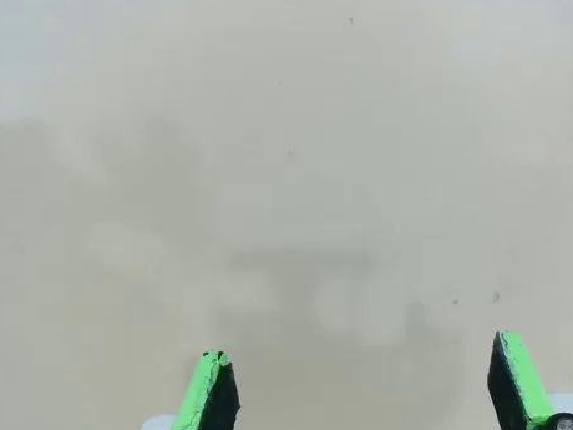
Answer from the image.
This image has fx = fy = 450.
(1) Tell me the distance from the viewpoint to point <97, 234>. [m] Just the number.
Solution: 0.26
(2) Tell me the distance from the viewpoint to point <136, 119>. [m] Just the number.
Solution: 0.28
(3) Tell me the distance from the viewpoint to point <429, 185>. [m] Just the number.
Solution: 0.28
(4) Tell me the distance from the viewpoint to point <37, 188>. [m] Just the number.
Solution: 0.26
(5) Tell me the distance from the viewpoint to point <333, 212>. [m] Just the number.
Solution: 0.27
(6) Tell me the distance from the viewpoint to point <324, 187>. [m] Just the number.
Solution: 0.28
